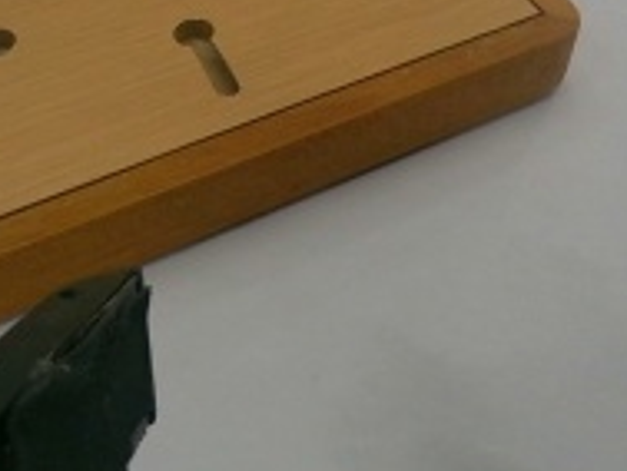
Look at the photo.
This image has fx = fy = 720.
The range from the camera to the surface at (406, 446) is 139 millimetres.
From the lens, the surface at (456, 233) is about 166 millimetres away.
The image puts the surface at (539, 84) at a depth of 179 millimetres.
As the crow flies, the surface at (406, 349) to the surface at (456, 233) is 32 millimetres.
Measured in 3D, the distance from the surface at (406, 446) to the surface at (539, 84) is 97 millimetres.
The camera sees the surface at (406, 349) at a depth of 150 millimetres.
